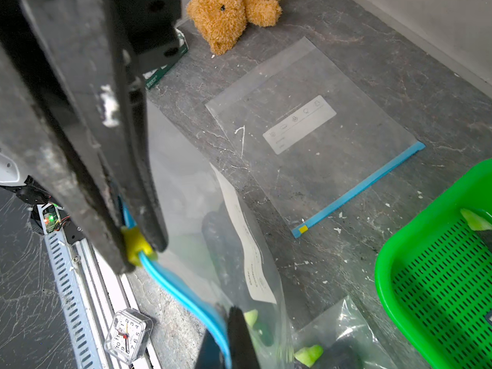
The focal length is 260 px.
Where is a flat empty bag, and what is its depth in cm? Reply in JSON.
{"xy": [311, 127], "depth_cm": 50.1}
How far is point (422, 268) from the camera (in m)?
0.384
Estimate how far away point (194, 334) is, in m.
0.416
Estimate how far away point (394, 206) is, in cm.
42.4
